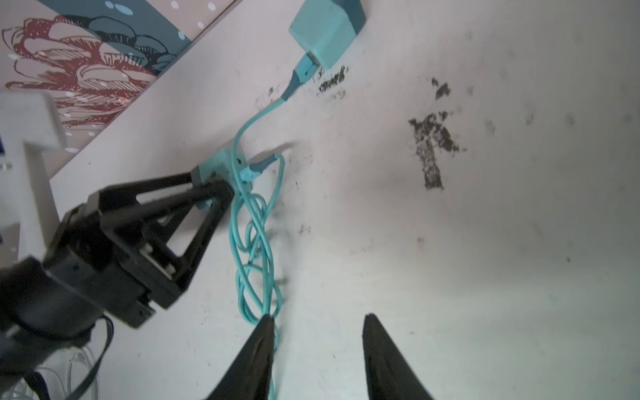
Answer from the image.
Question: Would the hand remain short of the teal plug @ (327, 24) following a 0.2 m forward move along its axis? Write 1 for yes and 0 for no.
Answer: 0

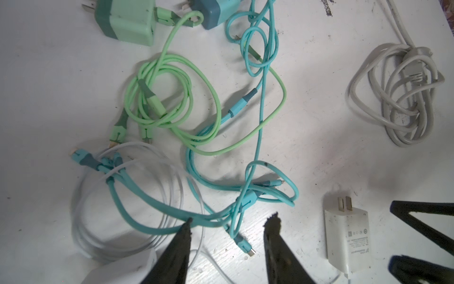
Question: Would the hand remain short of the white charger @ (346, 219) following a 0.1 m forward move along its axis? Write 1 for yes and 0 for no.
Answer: 0

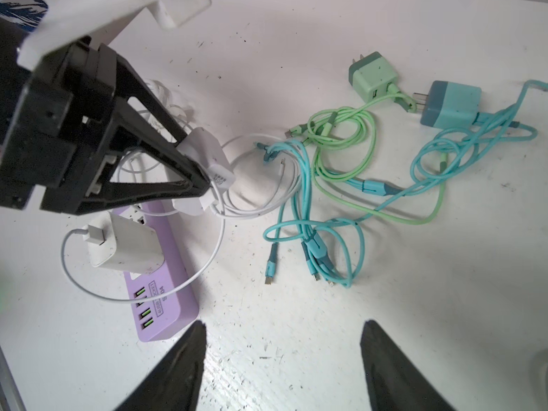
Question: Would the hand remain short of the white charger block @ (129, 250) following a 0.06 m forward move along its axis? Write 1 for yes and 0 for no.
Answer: 1

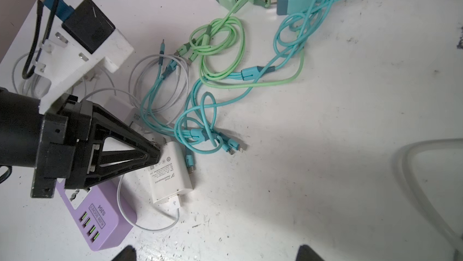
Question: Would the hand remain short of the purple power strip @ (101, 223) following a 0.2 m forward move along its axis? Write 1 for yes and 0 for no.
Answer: 0

